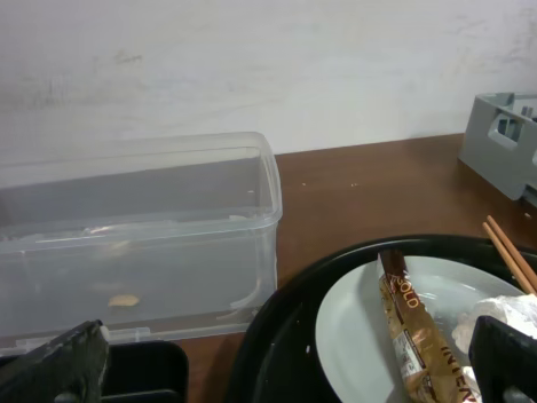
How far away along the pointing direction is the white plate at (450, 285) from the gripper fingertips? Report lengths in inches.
7.9

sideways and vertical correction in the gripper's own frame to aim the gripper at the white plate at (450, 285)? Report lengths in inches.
right: 5.7, then down: 5.5

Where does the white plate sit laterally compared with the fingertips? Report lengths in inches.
right: 5.7

